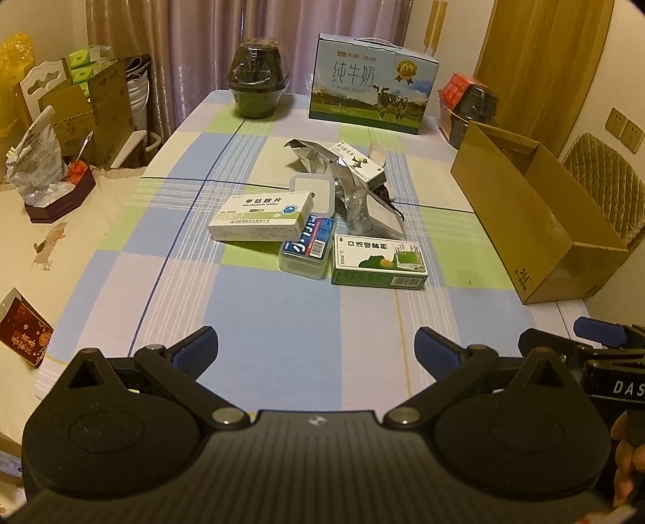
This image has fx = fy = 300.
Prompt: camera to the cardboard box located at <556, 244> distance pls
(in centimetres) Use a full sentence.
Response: In this image, the depth of the cardboard box located at <556, 244> is roughly 29.3 centimetres.

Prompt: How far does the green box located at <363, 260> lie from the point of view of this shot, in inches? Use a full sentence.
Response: The camera sees the green box located at <363, 260> at a depth of 13.3 inches.

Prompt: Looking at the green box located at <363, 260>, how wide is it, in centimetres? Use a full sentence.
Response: Measured across, the green box located at <363, 260> comes to 6.0 centimetres.

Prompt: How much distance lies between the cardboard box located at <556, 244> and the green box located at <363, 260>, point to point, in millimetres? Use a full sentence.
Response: Going straight from the cardboard box located at <556, 244> to the green box located at <363, 260> covers 256 millimetres.

